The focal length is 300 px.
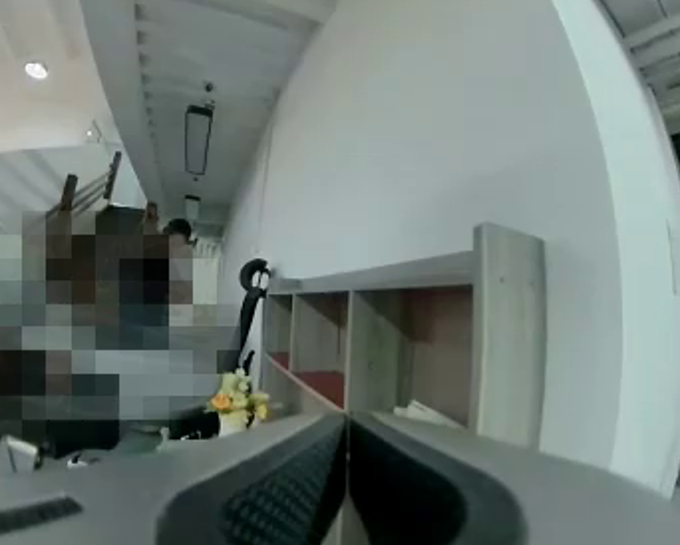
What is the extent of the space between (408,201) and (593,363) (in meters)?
0.41

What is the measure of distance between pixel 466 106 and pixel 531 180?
196 mm

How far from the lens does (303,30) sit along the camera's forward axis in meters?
1.54

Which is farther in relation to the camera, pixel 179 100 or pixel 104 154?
pixel 104 154

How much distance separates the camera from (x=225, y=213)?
187.33 inches

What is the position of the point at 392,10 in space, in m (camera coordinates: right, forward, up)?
(0.152, 0.701, 0.761)

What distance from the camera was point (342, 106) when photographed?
0.94m

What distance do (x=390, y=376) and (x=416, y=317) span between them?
4.41 inches

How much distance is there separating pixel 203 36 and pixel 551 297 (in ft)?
7.54

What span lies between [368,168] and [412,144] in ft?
0.56

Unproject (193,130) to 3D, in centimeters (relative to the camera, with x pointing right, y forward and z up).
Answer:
(-113.5, 206.7, 109.6)

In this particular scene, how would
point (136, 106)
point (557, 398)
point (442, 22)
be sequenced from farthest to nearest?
point (136, 106) > point (442, 22) > point (557, 398)

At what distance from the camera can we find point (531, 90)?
0.33 m

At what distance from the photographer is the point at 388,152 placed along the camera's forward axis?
0.65 metres

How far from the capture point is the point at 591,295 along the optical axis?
0.866ft

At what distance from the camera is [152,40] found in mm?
1527

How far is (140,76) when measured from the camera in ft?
5.90

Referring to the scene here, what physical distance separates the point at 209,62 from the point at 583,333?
2486mm

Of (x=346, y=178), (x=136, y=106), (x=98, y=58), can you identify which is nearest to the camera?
(x=346, y=178)

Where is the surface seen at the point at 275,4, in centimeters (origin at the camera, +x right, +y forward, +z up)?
(-31.9, 115.7, 130.2)

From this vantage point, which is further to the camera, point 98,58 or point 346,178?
point 98,58

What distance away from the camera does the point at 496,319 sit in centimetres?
26.0
